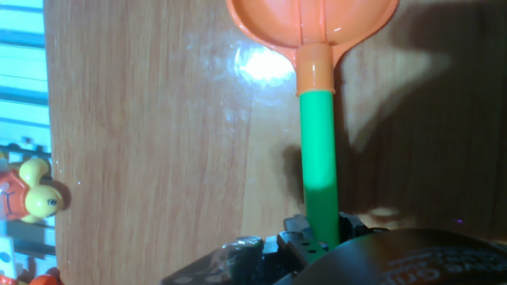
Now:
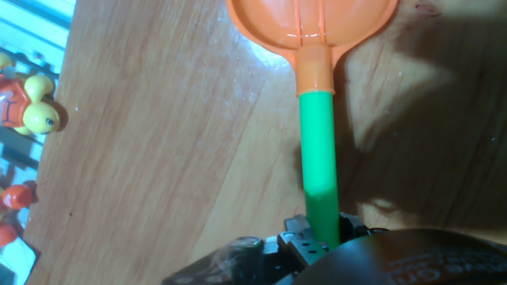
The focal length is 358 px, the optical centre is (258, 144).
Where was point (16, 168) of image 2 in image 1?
[35, 259]
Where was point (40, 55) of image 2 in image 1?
[28, 139]
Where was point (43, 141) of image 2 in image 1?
[53, 224]
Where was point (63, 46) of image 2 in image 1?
[48, 123]
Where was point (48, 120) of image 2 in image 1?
[50, 201]
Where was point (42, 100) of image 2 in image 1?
[40, 182]
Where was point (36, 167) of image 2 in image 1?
[53, 252]
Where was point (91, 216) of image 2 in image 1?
out of view
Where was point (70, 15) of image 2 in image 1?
[46, 91]
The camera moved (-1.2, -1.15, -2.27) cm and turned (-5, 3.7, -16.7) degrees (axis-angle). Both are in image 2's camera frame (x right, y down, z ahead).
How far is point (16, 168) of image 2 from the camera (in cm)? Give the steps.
In image 1: (35, 259)
Lens distortion: small
Without the rotation = (35, 259) rotated by (5, -3.7, 16.7) degrees = (-14, 157)
Disparity in x = -14 − 16 = -30 px
Pixels from centre = -14 − 258 = -272 px
Depth = (focal length × move right − pixels from centre × move ahead) / disparity = (358 × (-1.2) − (-272) × (-2.27)) / (-30) = (-429.6 − 617.44) / (-30) = -1047.04 / (-30) = 34.9 cm
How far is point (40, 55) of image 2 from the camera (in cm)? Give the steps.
In image 1: (28, 139)
Lens distortion: small
Without the rotation = (28, 139) rotated by (5, -3.7, 16.7) degrees = (7, 34)
Disparity in x = 7 − 40 = -33 px
Pixels from centre = 7 − 258 = -251 px
Depth = (focal length × move right − pixels from centre × move ahead) / disparity = (358 × (-1.2) − (-251) × (-2.27)) / (-33) = (-429.6 − 569.77) / (-33) = -999.37 / (-33) = 30.3 cm
